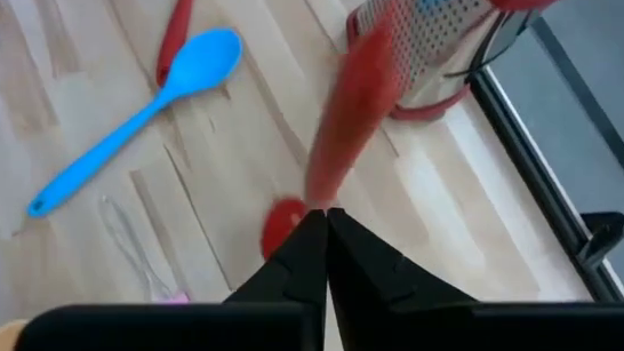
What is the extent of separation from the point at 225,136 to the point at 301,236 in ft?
1.10

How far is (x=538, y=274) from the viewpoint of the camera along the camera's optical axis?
44.2 cm

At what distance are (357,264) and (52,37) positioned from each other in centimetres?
46.5

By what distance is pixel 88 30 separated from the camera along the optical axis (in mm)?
400

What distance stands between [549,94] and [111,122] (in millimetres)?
1867

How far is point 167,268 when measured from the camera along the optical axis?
0.37 metres

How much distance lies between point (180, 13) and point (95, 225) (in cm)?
24.8

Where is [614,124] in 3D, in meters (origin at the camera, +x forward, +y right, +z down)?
(1.735, 1.385, -0.236)

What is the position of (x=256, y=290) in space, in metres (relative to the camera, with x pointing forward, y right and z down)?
(0.062, -0.009, 0.019)

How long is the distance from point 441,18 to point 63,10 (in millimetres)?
399

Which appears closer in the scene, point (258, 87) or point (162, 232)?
point (162, 232)

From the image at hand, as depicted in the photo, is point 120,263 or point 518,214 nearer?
point 120,263

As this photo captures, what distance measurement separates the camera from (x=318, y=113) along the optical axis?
428 mm

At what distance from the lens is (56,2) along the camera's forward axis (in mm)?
399

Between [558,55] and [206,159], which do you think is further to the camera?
[558,55]

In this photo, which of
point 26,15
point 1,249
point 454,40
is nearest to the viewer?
point 454,40

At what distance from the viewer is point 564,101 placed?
5.615 ft

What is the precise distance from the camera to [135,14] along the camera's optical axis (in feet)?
1.35

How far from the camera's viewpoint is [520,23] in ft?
0.96

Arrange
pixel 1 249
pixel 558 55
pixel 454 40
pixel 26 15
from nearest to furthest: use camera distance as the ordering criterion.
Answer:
pixel 454 40
pixel 1 249
pixel 26 15
pixel 558 55

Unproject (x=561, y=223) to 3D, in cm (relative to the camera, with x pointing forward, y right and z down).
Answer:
(44.7, 29.4, 5.6)

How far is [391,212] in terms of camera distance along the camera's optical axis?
0.42 m

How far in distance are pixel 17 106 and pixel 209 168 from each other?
0.684 feet
